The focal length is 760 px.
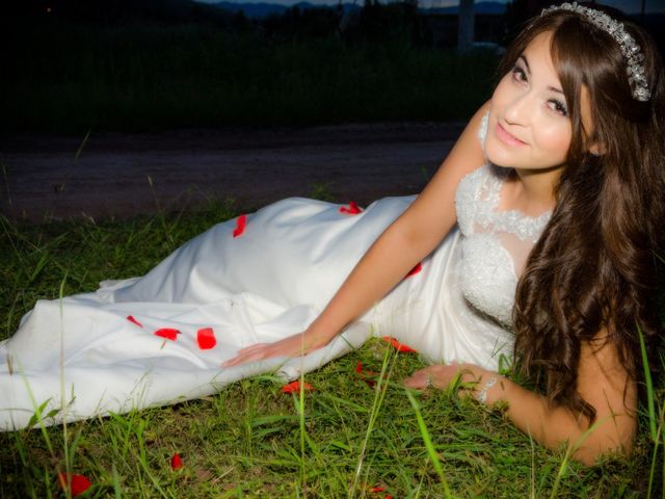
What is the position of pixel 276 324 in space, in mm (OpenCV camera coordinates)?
(-213, 289, 2898)

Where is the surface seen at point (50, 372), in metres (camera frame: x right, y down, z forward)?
(-0.88, 0.39, 2.37)

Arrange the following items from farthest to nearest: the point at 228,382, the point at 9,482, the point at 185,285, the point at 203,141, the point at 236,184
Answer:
the point at 203,141
the point at 236,184
the point at 185,285
the point at 228,382
the point at 9,482

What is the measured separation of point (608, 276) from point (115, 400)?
155 cm

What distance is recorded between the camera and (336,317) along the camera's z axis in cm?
275

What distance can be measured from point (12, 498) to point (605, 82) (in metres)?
1.94

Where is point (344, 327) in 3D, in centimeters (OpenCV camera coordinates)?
(5, 30, 285)

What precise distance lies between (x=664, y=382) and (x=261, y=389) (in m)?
1.50

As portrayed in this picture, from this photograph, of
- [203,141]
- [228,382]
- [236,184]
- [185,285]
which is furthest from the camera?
[203,141]

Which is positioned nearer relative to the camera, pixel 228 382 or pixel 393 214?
pixel 228 382

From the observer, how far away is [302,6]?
46.0 ft

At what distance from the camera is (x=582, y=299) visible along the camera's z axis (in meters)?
2.19

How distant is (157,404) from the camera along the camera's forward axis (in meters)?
2.46

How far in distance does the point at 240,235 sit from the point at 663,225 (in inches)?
66.4

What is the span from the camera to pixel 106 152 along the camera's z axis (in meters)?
6.83

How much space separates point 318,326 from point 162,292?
2.52 feet

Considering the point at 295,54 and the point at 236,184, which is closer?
the point at 236,184

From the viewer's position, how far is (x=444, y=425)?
98.0 inches

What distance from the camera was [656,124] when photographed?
7.14 ft

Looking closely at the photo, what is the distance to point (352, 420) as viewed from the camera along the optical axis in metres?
2.51

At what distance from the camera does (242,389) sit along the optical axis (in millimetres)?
2637

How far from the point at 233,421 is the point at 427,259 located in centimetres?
104

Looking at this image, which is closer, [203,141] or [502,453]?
[502,453]
